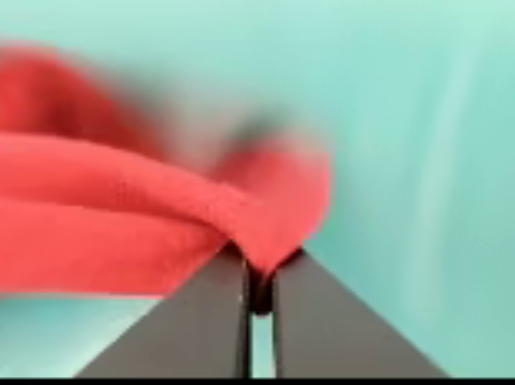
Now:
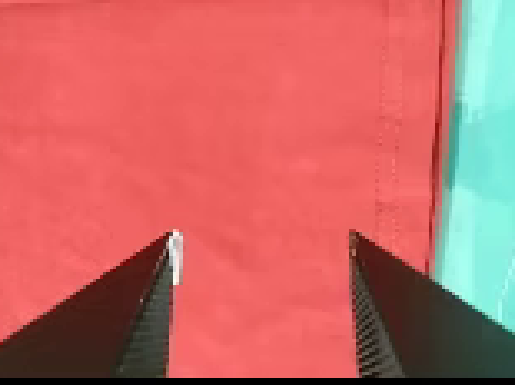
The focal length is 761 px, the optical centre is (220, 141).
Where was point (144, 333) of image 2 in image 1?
on the gripper
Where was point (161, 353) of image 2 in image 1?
on the gripper
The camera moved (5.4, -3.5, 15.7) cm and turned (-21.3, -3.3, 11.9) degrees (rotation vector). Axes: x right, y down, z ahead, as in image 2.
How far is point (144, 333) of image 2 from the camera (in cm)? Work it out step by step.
In image 1: it moves with the camera, so can't triangulate
Depth by eye ~ 13.8 cm
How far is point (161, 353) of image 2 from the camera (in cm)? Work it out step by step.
In image 1: it moves with the camera, so can't triangulate
Depth by eye ~ 15.4 cm
